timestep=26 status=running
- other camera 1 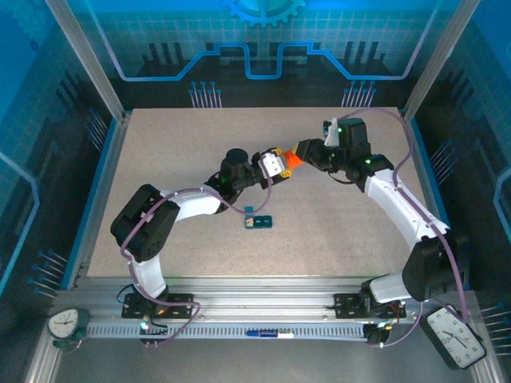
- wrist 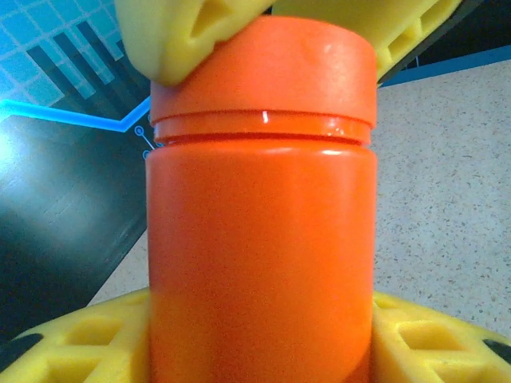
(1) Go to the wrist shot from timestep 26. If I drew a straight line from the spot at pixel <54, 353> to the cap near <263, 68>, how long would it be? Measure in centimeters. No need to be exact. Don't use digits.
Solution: Six centimetres.
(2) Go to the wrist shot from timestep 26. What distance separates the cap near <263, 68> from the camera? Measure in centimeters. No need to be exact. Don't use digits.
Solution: Five centimetres.
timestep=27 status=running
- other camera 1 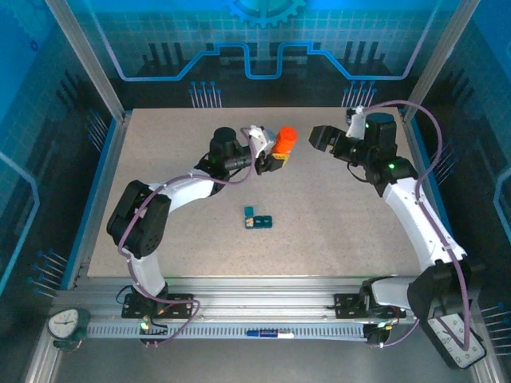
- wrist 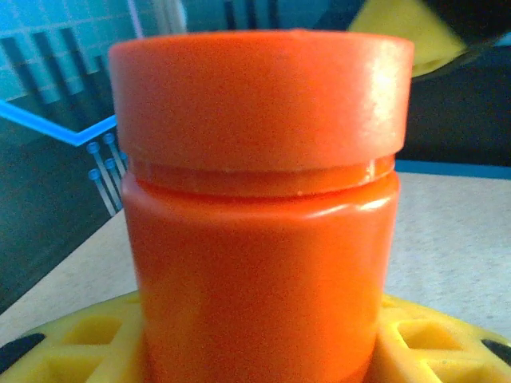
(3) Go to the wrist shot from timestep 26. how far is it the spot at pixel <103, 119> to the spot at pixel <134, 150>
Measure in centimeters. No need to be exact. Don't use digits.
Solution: Seven centimetres.
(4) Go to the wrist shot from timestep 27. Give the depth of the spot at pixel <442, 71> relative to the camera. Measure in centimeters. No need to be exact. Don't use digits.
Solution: Seventeen centimetres.
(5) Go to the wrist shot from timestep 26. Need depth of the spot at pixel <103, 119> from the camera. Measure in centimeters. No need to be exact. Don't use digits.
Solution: Forty-eight centimetres.
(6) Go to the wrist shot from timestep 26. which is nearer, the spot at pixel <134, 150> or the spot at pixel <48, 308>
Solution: The spot at pixel <48, 308>.
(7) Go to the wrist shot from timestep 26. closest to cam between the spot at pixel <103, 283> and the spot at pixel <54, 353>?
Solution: The spot at pixel <54, 353>.
